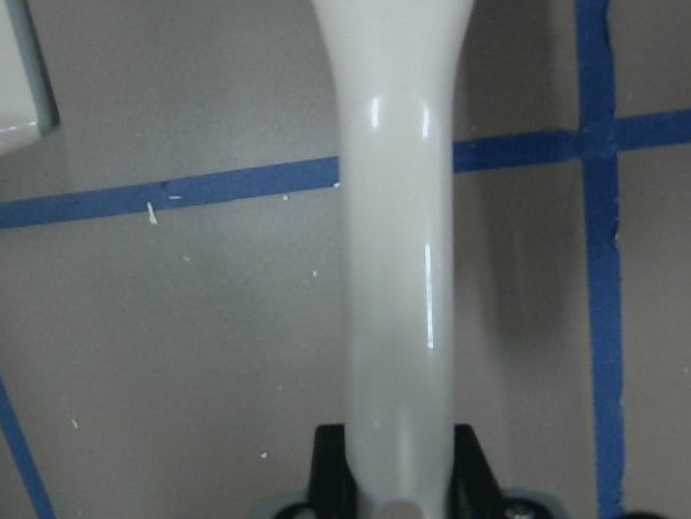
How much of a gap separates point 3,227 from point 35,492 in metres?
0.12

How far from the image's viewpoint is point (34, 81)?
7.93 inches

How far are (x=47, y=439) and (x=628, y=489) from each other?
230mm

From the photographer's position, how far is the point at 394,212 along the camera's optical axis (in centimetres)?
12.2

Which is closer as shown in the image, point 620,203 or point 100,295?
point 620,203

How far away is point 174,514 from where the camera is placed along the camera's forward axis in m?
0.27

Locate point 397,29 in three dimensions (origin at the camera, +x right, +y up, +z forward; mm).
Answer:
(10, 43, 115)

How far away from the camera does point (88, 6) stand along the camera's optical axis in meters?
0.20

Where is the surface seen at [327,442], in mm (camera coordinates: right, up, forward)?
(-4, -42, 147)

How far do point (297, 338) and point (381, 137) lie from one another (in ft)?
0.40

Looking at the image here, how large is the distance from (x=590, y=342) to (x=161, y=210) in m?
0.15

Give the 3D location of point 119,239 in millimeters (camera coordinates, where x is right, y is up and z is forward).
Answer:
(-81, 7, 224)

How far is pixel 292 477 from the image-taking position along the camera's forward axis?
25.1cm

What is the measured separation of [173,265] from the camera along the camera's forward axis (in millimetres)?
224

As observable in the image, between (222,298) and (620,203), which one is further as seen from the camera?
(222,298)

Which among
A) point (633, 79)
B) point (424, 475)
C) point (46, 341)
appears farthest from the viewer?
point (46, 341)

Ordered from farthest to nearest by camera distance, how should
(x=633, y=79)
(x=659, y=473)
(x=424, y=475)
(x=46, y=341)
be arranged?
(x=46, y=341) → (x=659, y=473) → (x=633, y=79) → (x=424, y=475)

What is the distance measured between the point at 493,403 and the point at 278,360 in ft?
0.26

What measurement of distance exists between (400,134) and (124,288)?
0.490 ft

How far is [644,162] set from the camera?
7.19 inches

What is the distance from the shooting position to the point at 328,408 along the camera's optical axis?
0.23 meters

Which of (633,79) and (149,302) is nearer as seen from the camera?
(633,79)

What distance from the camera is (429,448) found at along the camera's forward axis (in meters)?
0.13
